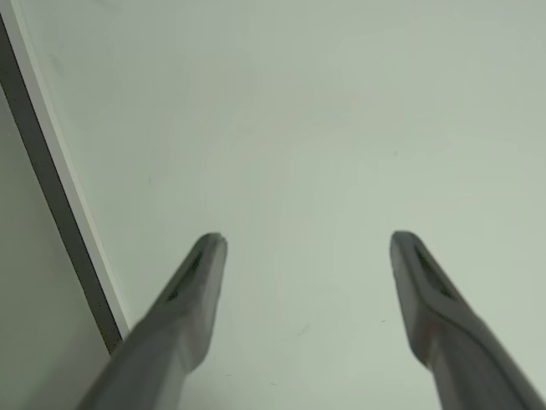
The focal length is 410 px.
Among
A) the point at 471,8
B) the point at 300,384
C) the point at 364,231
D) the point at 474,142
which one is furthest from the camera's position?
the point at 300,384

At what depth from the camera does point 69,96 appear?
2.148 feet

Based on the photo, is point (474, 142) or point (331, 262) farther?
point (331, 262)

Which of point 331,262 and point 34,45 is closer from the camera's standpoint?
point 34,45

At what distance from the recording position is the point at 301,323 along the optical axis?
2.689ft

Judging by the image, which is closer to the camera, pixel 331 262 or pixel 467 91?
pixel 467 91

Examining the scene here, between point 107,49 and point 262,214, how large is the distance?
0.350m

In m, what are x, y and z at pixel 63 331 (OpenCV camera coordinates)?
(-0.395, 0.240, 0.778)

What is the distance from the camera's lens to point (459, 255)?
2.338 ft

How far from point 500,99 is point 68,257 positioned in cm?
80.6

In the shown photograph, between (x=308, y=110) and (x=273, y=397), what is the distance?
2.178ft

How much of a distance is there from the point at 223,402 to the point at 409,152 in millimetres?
719

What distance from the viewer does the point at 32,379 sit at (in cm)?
69.2

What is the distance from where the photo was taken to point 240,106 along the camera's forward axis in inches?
24.97

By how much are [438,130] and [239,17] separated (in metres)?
0.341

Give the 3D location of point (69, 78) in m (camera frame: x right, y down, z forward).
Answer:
(-0.312, -0.195, 0.641)

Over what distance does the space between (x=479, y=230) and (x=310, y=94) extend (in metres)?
0.377

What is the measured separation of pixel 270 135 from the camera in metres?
0.649

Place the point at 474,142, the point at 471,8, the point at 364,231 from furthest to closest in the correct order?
the point at 364,231 > the point at 474,142 > the point at 471,8

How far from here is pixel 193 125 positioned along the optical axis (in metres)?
0.655

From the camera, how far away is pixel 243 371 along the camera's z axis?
0.901 m

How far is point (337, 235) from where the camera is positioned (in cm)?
72.0

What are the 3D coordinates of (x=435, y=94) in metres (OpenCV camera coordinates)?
(0.242, -0.166, 0.594)
